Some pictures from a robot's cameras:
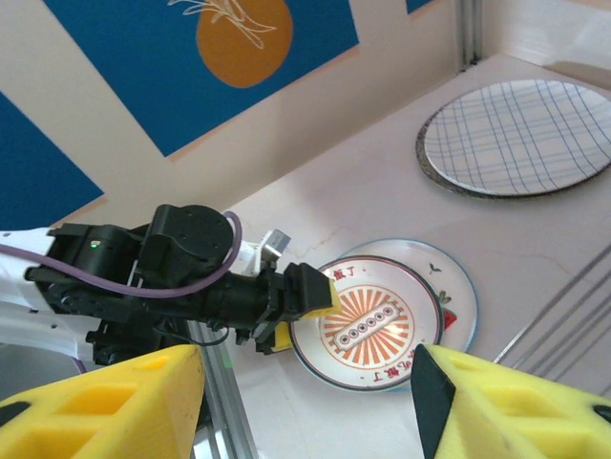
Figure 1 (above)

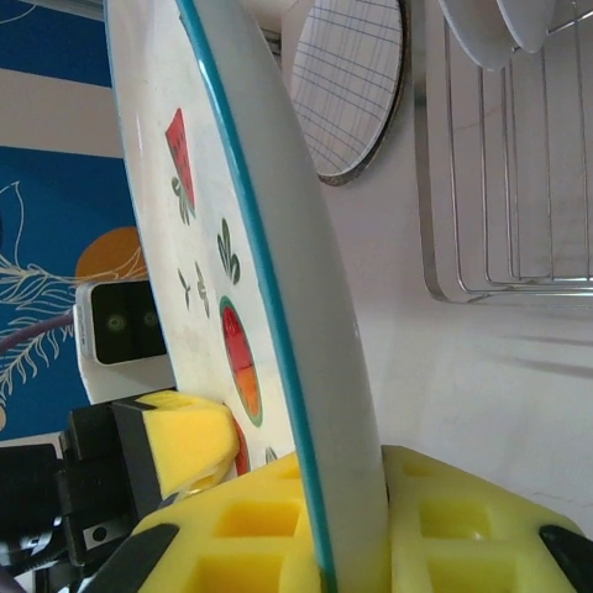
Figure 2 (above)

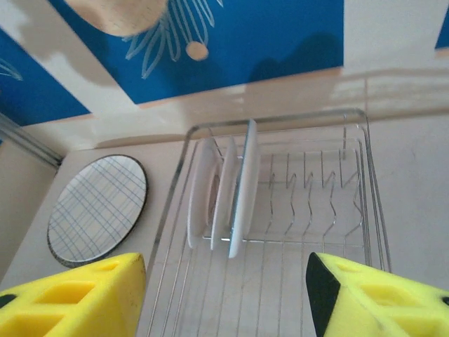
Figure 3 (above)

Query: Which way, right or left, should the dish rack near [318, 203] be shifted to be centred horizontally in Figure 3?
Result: left
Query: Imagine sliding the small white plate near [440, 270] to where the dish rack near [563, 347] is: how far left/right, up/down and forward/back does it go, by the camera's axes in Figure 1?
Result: right by 89 millimetres / down by 67 millimetres / back by 103 millimetres
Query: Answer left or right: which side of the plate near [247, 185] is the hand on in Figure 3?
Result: left
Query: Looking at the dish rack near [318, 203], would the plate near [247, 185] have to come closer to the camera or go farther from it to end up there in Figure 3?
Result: farther
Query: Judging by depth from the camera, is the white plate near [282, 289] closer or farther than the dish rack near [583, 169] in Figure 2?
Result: closer
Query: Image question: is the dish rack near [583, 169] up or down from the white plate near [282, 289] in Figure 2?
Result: up
